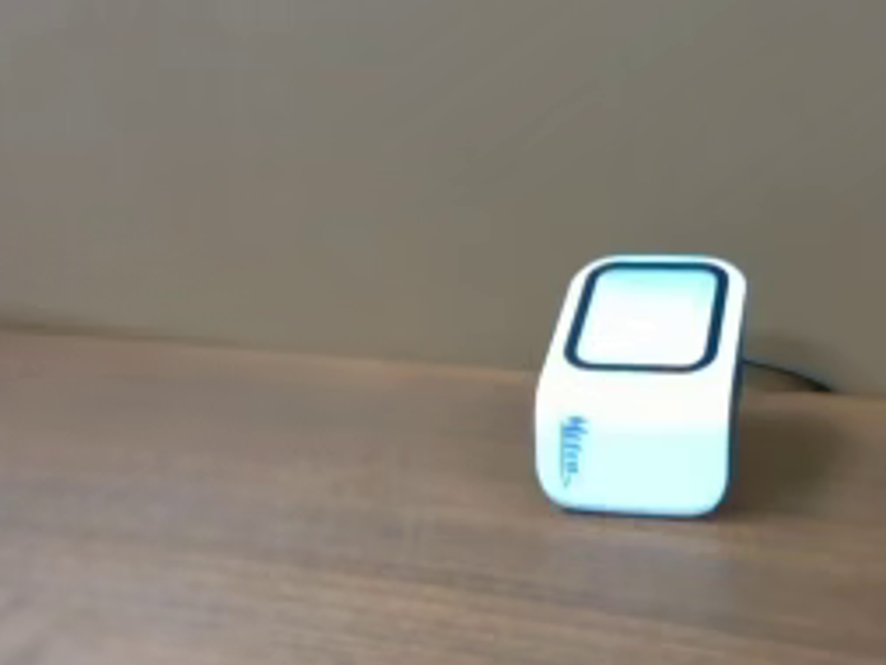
breadth of the white scanner at column 642, row 365: 3.6 inches.
the white scanner at column 642, row 365 z distance from camera: 20.6 inches.
